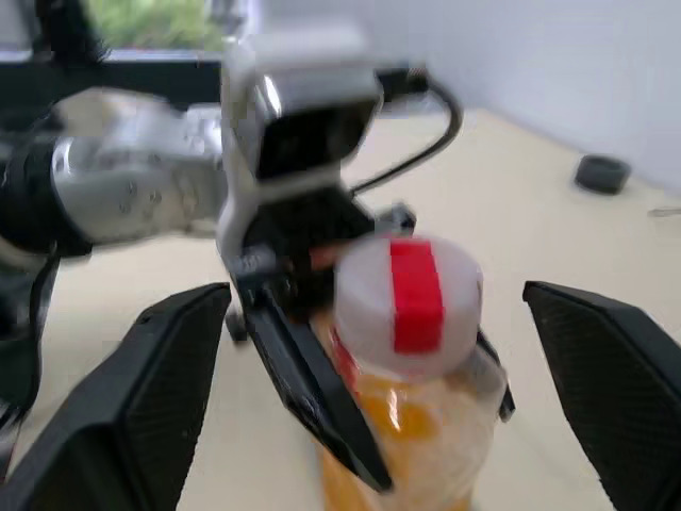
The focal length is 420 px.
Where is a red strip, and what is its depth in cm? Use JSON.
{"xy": [419, 309], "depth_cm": 10.2}
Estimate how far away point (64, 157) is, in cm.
21.1
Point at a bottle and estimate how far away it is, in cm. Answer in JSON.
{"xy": [427, 388], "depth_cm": 11.4}
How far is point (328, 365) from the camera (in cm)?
12.2
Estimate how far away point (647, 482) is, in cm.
6.3
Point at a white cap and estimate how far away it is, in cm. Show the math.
Location: (408, 292)
Edges: (334, 305), (480, 310)
Span in the image = sqrt((480 - 334)^2 + (310 - 305)^2) = 146 px
Physical span ≈ 3.8 cm
Depth = focal length * physical span / span in the image = 420 * 3.8 / 146 = 10.9 cm
